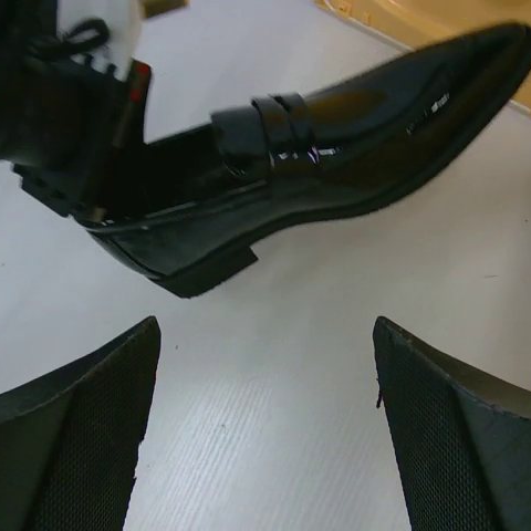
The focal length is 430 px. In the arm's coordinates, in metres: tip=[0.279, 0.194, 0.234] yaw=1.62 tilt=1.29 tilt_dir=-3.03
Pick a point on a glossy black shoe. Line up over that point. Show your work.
Glossy black shoe: at (278, 163)
Where the gripper would land: (326, 403)
Gap right in the image ≈ -0.003 m
Gap up in the image ≈ 0.105 m
Image right, in the arm's axes = (cos(yaw), sin(yaw)) = (cos(1.62), sin(1.62)) = (-0.049, 0.999)
Image up, in the arm's axes = (-sin(yaw), cos(yaw)) = (-0.999, -0.049)
Move = gap right × image right + gap up × image up = -0.003 × (-0.049, 0.999) + 0.105 × (-0.999, -0.049) = (-0.105, -0.008) m
Goal = tip + move = (0.279, 0.194) + (-0.105, -0.008) = (0.174, 0.186) m
Length of the move = √((-0.105)² + (-0.008)²) = 0.105 m
Already lined up (within 0.02 m)? 0.105 ≥ 0.02, so no
